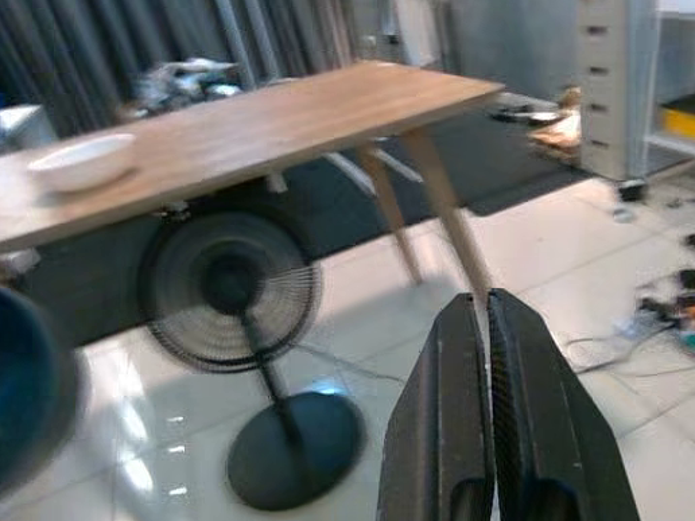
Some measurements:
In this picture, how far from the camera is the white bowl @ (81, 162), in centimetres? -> Roughly 81 cm.
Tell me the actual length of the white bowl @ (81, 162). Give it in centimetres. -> Roughly 15 cm.
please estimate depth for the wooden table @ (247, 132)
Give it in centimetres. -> Roughly 89 cm.
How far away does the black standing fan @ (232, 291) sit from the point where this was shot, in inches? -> Roughly 38 in.
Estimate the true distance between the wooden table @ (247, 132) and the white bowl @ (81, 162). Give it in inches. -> Roughly 10 in.
